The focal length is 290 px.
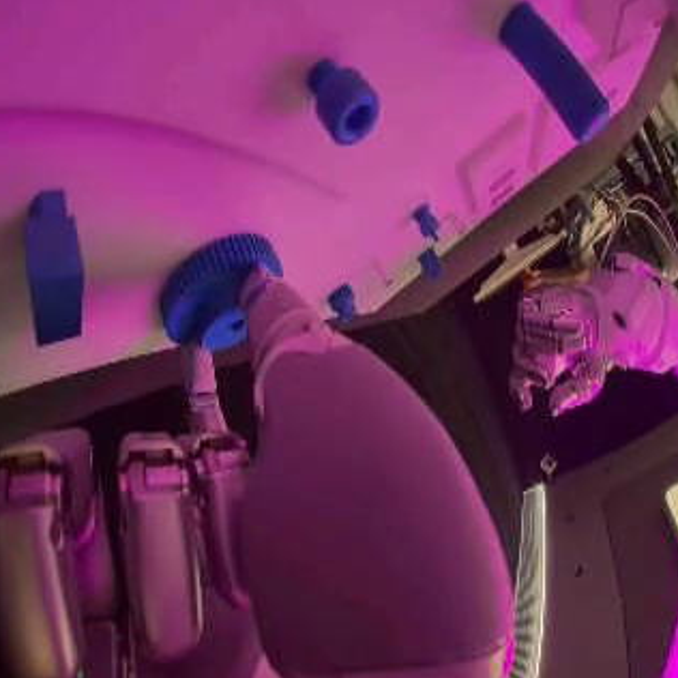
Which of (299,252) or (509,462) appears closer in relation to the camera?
(299,252)

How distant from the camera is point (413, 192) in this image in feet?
0.553

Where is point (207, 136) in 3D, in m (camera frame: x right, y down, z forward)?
(-0.029, -0.040, 0.059)

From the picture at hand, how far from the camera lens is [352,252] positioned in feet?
0.644

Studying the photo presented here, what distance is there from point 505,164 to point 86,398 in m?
0.312

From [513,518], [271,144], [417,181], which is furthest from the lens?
[513,518]

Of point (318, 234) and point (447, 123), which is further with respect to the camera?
point (318, 234)

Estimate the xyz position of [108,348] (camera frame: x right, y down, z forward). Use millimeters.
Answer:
(-107, -1, 107)

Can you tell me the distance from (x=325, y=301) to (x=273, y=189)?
154mm

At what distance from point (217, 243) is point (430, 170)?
0.119m

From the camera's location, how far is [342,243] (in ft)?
0.570

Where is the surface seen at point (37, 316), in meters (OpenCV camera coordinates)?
(-0.064, -0.008, 0.040)

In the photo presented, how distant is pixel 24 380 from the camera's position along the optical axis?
7.6 cm

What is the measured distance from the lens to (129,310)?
0.098 meters

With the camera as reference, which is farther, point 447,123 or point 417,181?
point 417,181

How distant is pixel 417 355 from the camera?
153.1 cm

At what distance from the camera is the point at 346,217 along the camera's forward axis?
5.86 inches

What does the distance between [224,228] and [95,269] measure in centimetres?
4.6

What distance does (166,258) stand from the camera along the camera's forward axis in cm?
9.0

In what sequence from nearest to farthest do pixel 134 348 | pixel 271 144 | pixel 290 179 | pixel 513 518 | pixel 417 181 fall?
pixel 271 144, pixel 290 179, pixel 134 348, pixel 417 181, pixel 513 518

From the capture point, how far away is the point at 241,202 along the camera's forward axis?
0.298 feet

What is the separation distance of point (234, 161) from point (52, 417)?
174 mm

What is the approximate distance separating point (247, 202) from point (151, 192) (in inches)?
1.33
